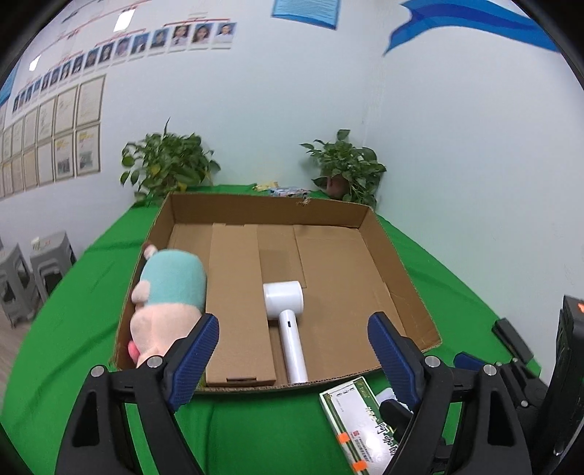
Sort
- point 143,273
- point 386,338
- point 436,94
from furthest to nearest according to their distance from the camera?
point 436,94 → point 143,273 → point 386,338

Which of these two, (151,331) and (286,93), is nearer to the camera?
(151,331)

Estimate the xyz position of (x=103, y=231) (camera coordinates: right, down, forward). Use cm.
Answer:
(-128.8, -14.7, 112.6)

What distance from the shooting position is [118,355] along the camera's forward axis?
18.5 centimetres

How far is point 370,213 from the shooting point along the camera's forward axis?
0.496 meters

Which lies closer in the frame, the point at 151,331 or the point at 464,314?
the point at 151,331

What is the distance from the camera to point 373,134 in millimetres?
1084

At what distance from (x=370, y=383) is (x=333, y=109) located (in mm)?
1305

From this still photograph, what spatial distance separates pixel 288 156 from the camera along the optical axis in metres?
1.207

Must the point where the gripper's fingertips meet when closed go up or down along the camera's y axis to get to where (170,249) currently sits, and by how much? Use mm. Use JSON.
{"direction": "up", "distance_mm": 42}

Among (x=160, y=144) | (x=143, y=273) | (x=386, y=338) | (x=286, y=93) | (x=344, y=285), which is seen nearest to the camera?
(x=386, y=338)

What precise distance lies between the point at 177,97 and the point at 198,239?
1.023 meters

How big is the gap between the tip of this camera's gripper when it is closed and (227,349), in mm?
149

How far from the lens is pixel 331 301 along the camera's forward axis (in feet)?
1.257

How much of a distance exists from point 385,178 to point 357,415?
107.2 centimetres

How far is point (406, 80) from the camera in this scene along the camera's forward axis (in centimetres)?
73.5

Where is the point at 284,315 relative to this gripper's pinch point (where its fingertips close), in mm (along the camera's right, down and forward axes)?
(-10, 54, 178)

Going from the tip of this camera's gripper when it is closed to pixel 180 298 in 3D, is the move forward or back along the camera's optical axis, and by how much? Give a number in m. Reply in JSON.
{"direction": "forward", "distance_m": 0.111}

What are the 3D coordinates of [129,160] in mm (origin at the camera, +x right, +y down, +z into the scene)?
(-682, -386, 700)

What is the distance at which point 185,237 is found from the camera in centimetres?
42.2

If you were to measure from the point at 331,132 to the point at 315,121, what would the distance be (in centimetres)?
12.1

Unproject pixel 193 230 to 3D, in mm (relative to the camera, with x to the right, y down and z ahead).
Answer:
(-208, -46, 441)

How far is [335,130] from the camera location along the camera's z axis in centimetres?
116.1

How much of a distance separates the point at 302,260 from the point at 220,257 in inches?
6.78

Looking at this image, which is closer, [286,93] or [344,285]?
[344,285]

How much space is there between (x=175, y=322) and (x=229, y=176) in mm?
1130

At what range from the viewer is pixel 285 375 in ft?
0.889
